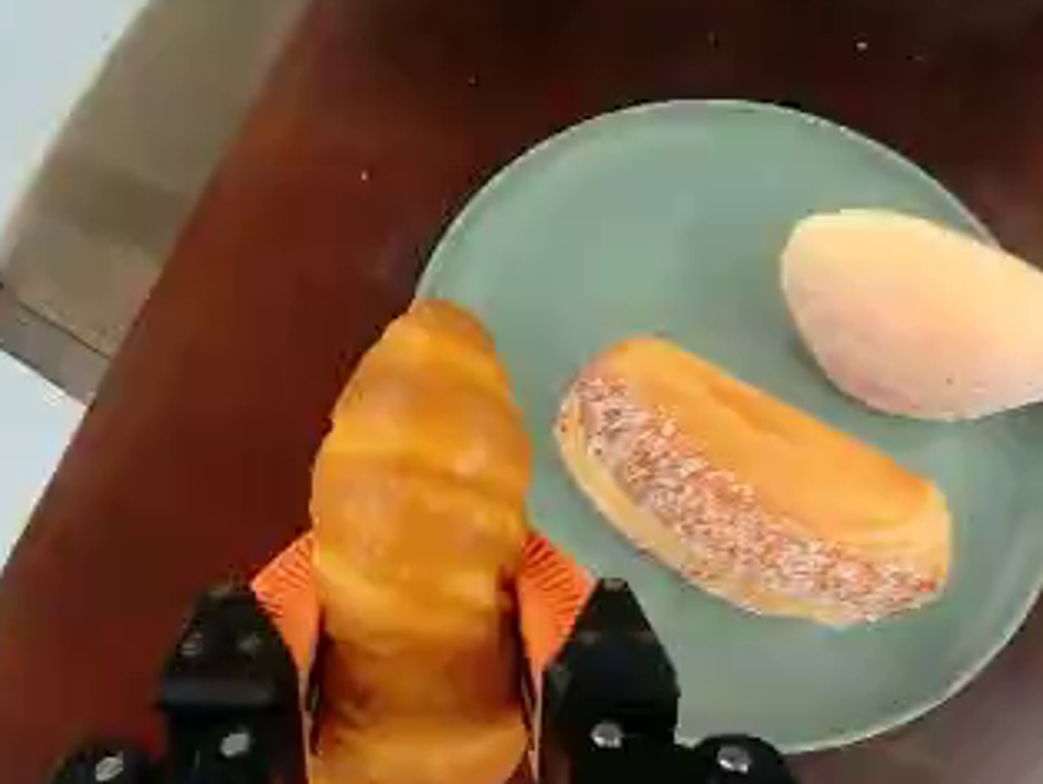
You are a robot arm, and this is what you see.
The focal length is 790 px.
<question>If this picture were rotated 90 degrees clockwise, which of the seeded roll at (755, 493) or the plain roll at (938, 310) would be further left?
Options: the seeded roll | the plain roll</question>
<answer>the seeded roll</answer>
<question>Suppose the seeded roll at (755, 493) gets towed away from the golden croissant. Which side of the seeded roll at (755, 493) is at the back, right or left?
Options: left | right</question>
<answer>left</answer>
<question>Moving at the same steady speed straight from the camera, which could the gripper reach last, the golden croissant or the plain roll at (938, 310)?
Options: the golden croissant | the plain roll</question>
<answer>the plain roll</answer>
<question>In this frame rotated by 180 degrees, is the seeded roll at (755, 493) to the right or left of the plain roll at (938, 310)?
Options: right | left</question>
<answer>right</answer>
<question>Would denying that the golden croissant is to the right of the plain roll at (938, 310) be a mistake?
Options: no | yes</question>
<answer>no</answer>
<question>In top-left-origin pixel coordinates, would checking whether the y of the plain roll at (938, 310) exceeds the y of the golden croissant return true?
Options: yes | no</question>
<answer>no</answer>
